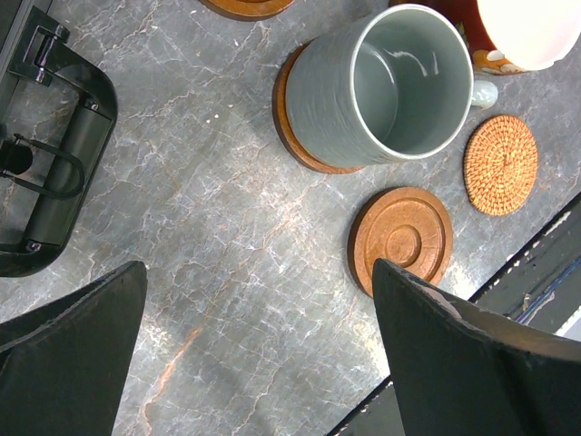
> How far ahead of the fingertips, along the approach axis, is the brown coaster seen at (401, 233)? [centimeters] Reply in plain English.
The remaining forward travel before the fingers are even with the brown coaster seen at (401, 233) is 13.4 cm.
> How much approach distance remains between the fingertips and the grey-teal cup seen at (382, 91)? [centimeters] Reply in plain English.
Ignoring sideways offset, the grey-teal cup seen at (382, 91) is ahead of the fingertips along the gripper's pointing direction by 20.2 cm.
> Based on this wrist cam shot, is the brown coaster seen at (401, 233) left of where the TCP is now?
No.
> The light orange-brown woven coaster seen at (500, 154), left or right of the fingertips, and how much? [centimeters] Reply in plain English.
The off-center distance of the light orange-brown woven coaster seen at (500, 154) from the gripper centerline is 23.9 cm right.
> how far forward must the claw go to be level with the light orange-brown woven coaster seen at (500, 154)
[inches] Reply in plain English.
Looking down the gripper's axis, the fingertips are behind the light orange-brown woven coaster seen at (500, 154) by 8.3 in.
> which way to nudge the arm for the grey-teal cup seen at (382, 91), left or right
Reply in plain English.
Relative to the gripper, the grey-teal cup seen at (382, 91) is on the right.
